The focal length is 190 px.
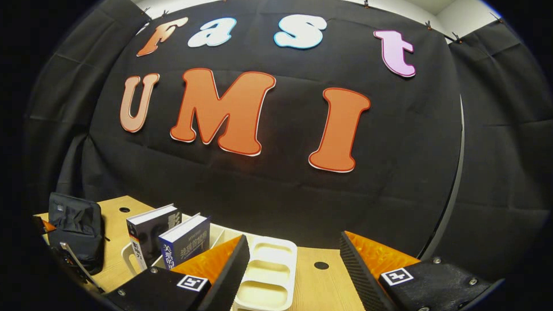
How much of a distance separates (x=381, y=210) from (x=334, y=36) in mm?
748

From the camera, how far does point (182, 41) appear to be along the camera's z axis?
0.587 meters

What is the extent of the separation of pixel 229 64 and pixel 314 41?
0.315 meters

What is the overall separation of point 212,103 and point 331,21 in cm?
58.9

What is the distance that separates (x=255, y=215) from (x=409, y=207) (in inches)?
23.19

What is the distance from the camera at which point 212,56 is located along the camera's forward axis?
57.2 centimetres

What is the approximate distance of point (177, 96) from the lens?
1.944 feet

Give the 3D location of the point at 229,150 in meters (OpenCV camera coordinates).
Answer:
(-0.154, -0.017, 0.594)

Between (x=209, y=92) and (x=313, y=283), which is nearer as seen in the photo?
(x=313, y=283)

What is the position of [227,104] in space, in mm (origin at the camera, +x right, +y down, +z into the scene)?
(-164, -189, 570)

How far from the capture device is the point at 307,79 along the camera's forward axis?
0.535 meters

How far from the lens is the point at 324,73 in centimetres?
52.8

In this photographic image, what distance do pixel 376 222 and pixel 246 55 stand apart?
2.743 ft

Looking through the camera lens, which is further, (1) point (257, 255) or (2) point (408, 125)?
(2) point (408, 125)

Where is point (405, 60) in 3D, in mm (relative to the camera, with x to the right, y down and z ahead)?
(502, -428, 493)

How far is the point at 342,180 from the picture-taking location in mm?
566

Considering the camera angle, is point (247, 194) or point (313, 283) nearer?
point (313, 283)

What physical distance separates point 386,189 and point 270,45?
708 mm

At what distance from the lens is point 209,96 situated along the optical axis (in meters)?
0.574

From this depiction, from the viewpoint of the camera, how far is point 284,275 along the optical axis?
33.2cm

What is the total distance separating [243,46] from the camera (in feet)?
1.830
